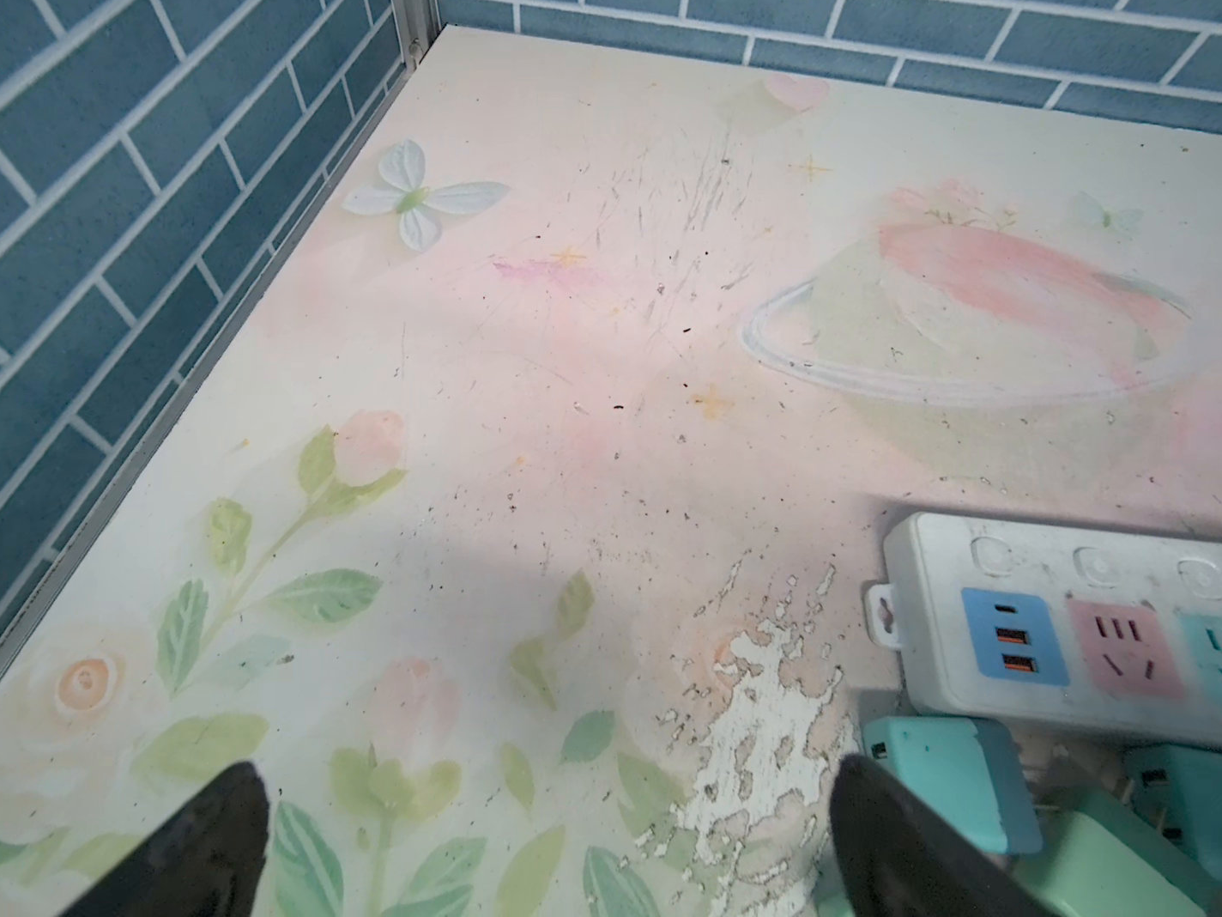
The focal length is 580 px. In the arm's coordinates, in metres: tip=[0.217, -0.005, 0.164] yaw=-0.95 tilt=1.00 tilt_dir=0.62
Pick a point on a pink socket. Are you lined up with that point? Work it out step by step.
Pink socket: pixel (1118, 644)
Where the gripper would land if lowered straight down: (536, 804)
Gap right in the image ≈ 0.238 m
Gap up in the image ≈ 0.050 m
Image right, in the arm's axes = (cos(yaw), sin(yaw)) = (cos(-0.95), sin(-0.95)) = (0.582, -0.813)
Image up, in the arm's axes = (-sin(yaw), cos(yaw)) = (0.813, 0.582)
Move = gap right × image right + gap up × image up = 0.238 × (0.582, -0.813) + 0.050 × (0.813, 0.582) = (0.179, -0.164) m
New position = tip + move = (0.217, -0.005) + (0.179, -0.164) = (0.396, -0.169) m
Length of the move = √(0.179² + (-0.164)²) = 0.243 m
Lined up (within 0.02 m)? 0.243 ≥ 0.02, so no
